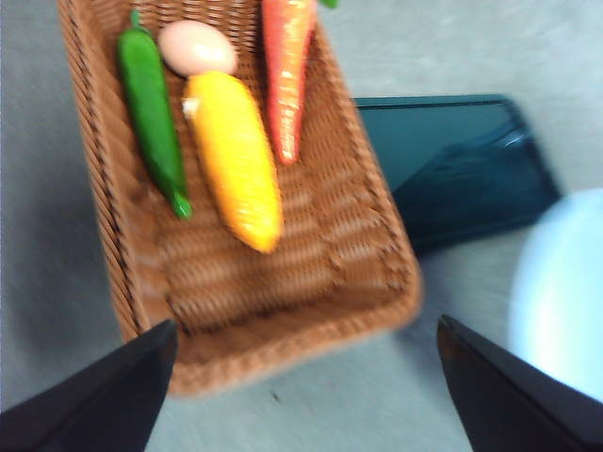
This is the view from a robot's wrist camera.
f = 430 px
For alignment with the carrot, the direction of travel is left.
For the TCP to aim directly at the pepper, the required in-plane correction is 11 centimetres to the left and 4 centimetres up.
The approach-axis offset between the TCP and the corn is 19 centimetres.
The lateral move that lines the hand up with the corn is 5 centimetres to the left.
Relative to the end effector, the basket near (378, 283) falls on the right.
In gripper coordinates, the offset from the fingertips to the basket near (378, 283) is 5 centimetres to the right, 8 centimetres down and 18 centimetres forward.
